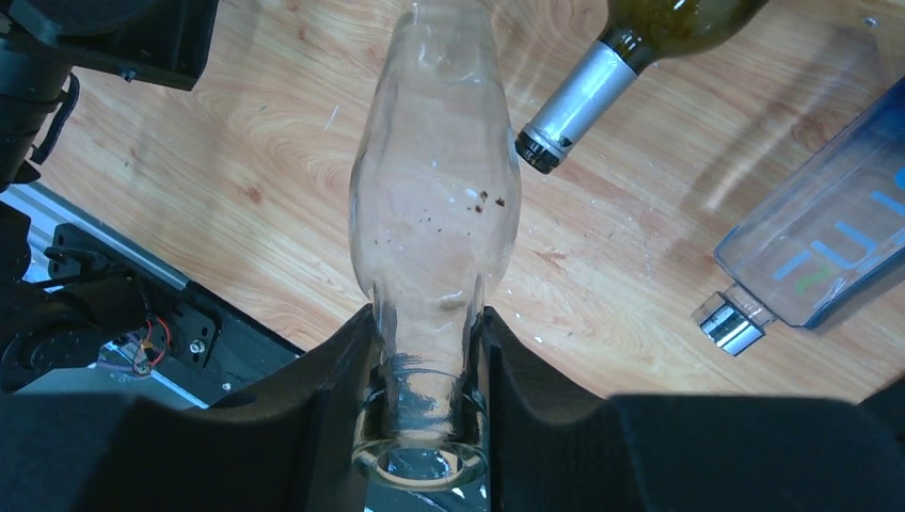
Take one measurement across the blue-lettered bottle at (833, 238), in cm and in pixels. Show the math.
True span ≈ 8.0 cm
Edge pixels: (784, 183), (881, 292)
Span in pixels = √((881 - 784)² + (292 - 183)²) = 146 px
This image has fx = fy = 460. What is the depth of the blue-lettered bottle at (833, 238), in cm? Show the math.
Distance = focal length · true span / span in pixels = 460 · 8.0 / 146 = 25.2 cm
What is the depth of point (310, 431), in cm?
7.1
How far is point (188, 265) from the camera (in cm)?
44.8
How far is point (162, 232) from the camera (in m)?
0.44
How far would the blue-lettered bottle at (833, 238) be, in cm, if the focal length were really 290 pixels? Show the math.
Distance = focal length · true span / span in pixels = 290 · 8.0 / 146 = 15.9 cm
